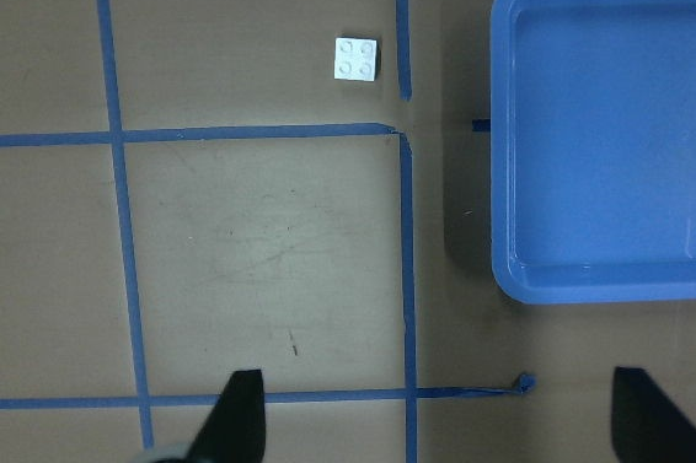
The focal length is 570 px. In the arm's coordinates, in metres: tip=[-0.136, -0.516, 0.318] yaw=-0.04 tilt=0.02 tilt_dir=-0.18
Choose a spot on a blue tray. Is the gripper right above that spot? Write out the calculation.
Blue tray: at (641, 75)
Going straight down, the gripper lands at: (407, 193)
Offset right in the image: about 0.194 m
Offset up in the image: about 0.096 m
Image right, in the arm's axes = (cos(yaw), sin(yaw)) = (cos(-0.04), sin(-0.04)) = (0.999, -0.040)
Image up, in the arm's axes = (-sin(yaw), cos(yaw)) = (0.040, 0.999)
Move = offset right * image right + offset up * image up = 0.194 * (0.999, -0.040) + 0.096 * (0.040, 0.999) = (0.198, 0.088) m
Target = tip + move = (-0.136, -0.516) + (0.198, 0.088) = (0.062, -0.428) m
Distance to move = sqrt(0.198^2 + 0.088^2) = 0.217 m
Lined up (within 0.02 m)? 0.217 >= 0.02, so no
